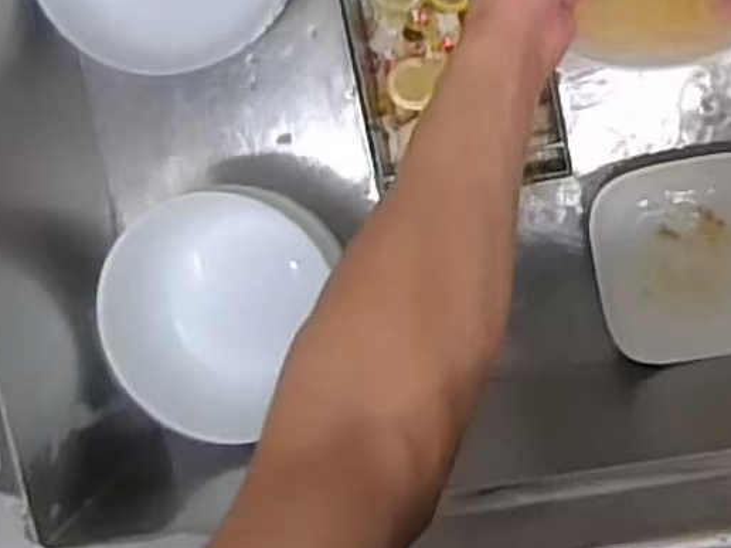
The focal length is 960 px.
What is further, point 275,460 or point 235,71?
point 235,71

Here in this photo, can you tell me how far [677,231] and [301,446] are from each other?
0.444 metres

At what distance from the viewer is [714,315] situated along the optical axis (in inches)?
28.42

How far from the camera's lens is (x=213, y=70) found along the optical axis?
0.764 metres

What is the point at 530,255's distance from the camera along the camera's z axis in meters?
0.800

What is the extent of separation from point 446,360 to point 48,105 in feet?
1.540

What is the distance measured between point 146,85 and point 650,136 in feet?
1.308

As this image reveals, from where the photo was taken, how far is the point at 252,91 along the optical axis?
770 millimetres

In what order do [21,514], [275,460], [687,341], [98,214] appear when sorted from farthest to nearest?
[98,214]
[687,341]
[21,514]
[275,460]

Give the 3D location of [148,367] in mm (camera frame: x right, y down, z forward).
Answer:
(-161, 68, 756)

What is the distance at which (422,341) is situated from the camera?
42.4 centimetres

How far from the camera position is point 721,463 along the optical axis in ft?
1.911

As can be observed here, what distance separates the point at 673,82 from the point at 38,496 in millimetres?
533

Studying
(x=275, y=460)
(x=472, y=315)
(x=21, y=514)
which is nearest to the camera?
(x=275, y=460)

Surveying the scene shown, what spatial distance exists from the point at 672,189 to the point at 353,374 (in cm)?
41.2

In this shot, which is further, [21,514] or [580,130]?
[580,130]

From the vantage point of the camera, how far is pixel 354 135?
770 millimetres

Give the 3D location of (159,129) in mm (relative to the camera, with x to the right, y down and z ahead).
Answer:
(-165, -117, 787)

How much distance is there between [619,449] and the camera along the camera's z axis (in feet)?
2.424

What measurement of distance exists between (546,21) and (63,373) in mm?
432

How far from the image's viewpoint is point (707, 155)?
0.716 metres

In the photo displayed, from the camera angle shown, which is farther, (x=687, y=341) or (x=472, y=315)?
(x=687, y=341)

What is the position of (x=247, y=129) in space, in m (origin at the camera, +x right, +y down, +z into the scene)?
(-0.095, -0.118, 0.783)
